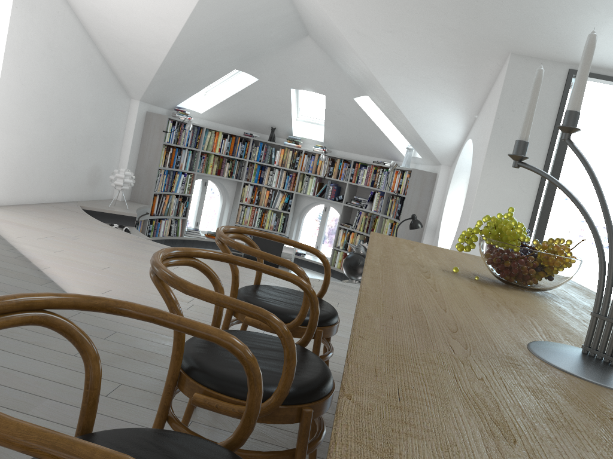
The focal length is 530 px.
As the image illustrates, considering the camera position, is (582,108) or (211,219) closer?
(582,108)

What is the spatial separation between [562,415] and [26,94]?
592 centimetres

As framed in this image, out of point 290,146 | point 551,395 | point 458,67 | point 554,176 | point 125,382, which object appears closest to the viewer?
point 551,395

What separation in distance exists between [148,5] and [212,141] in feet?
11.8

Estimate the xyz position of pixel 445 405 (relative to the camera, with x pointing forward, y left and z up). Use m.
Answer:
(0.69, -0.18, -0.25)

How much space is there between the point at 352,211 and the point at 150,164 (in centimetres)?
351

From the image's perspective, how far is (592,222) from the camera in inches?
43.0

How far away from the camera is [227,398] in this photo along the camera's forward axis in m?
1.35

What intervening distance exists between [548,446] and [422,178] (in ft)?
22.7

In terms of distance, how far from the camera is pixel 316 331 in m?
2.09

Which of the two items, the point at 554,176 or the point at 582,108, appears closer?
the point at 554,176

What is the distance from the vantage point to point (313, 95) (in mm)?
22405

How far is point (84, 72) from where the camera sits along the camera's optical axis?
250 inches

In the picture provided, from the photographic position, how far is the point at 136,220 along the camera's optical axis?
22.9 ft

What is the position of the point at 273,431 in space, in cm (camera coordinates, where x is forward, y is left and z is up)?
(213, 13, -88)

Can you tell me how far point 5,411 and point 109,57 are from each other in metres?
5.67

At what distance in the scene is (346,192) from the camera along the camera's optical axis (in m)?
9.06

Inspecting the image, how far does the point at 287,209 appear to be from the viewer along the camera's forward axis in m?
9.77

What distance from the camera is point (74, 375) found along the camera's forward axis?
7.31ft

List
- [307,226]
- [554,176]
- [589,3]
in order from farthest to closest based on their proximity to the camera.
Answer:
[307,226]
[554,176]
[589,3]

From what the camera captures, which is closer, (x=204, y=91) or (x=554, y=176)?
(x=554, y=176)

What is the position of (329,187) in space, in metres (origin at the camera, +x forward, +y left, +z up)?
(9.26, -0.40, 0.46)

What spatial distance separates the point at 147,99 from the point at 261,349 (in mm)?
6759
